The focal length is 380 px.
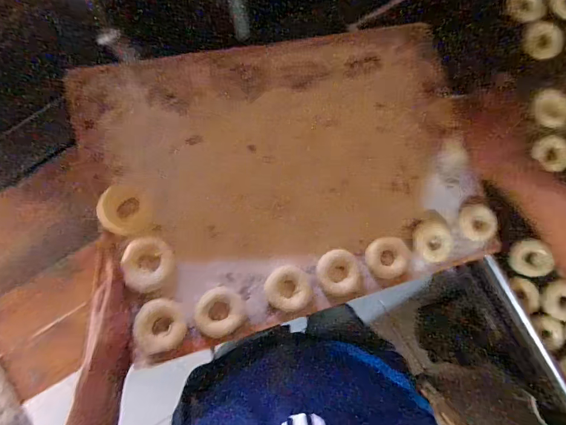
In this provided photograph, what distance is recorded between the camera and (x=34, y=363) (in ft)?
2.99

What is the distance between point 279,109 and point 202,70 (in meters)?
0.13

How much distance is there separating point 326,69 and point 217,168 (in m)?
0.25

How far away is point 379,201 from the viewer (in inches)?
24.23

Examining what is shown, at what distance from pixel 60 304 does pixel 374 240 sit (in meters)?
0.80

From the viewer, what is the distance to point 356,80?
24.91 inches

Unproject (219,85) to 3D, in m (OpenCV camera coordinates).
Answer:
(-0.095, -0.191, 0.575)

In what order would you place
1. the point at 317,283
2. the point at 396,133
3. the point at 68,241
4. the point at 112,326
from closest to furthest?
the point at 112,326, the point at 317,283, the point at 396,133, the point at 68,241

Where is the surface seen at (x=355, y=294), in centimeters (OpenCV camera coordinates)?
(11.2, 12.6, 58.7)

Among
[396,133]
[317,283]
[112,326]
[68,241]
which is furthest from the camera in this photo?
[68,241]

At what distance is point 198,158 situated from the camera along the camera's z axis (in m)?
0.57

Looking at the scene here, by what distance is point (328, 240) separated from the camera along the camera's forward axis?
59.8 centimetres

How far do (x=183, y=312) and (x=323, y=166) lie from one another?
0.30 meters

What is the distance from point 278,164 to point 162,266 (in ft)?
0.75

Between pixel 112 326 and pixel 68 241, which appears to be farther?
pixel 68 241

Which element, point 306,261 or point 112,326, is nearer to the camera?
point 112,326

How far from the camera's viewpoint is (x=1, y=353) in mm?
902

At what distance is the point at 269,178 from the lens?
1.938 feet

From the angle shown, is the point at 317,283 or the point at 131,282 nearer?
the point at 131,282

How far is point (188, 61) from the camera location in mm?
560

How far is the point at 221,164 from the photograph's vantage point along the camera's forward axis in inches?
22.69

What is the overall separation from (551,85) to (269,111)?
56.9 centimetres

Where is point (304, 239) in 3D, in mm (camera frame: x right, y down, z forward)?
(33, 42, 593)
